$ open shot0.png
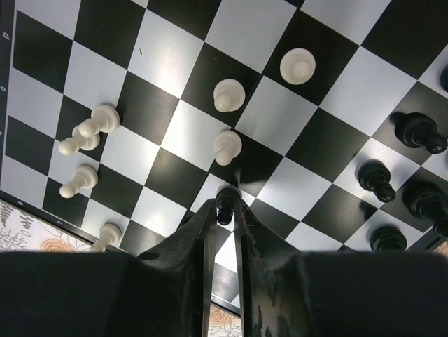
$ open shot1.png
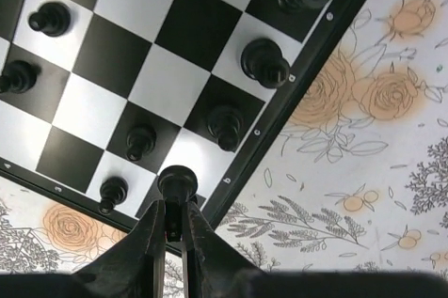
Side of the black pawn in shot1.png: left.
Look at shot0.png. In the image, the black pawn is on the right.
